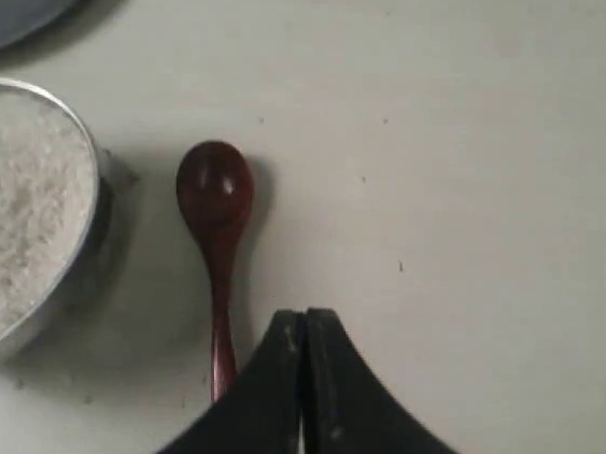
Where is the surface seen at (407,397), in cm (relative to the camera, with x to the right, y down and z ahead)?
(4.6, 7.5, 23.9)

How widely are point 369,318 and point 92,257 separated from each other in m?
0.127

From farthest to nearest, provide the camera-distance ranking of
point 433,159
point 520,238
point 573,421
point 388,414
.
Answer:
point 433,159
point 520,238
point 573,421
point 388,414

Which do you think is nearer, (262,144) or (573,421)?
(573,421)

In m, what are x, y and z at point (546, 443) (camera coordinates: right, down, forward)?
(0.102, 0.091, 0.228)

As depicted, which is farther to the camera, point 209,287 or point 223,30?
point 223,30

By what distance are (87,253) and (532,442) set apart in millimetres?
199

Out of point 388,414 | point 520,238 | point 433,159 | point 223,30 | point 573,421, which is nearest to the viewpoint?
point 388,414

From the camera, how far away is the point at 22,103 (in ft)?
0.816

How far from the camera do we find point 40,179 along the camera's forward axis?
0.778 ft

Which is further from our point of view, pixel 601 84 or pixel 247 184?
pixel 601 84

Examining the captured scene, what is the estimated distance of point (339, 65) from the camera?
32.3 centimetres

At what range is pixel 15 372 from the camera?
0.255 m

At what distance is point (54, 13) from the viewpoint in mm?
341

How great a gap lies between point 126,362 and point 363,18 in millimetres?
247

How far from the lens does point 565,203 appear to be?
0.273 meters

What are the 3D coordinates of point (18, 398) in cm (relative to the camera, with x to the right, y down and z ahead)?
(-13.0, 7.8, 25.0)

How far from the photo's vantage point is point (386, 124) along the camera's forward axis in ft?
0.992

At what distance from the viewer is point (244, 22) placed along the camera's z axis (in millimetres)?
345

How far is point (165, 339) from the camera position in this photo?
0.257m

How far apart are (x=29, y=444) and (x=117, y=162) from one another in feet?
0.482

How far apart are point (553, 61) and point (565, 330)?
6.41 inches

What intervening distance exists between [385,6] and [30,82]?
23.0 cm
